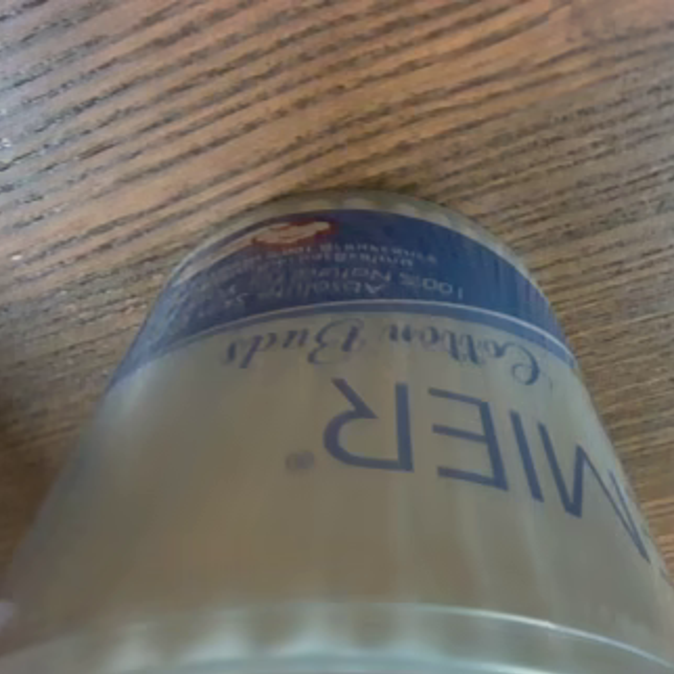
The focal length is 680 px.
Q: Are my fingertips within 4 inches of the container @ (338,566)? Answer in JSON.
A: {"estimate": true}
